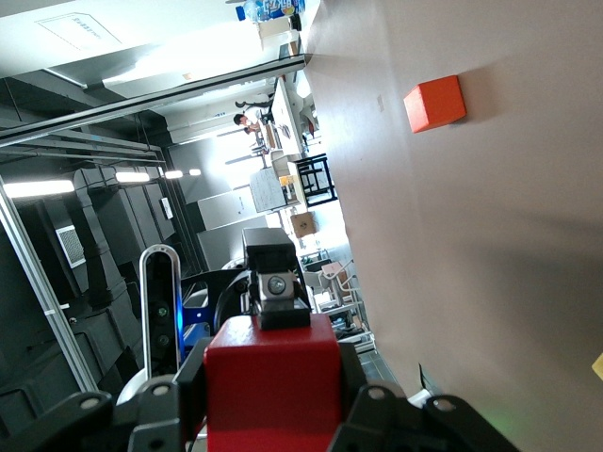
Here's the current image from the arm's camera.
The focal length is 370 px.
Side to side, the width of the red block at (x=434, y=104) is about seven centimetres.
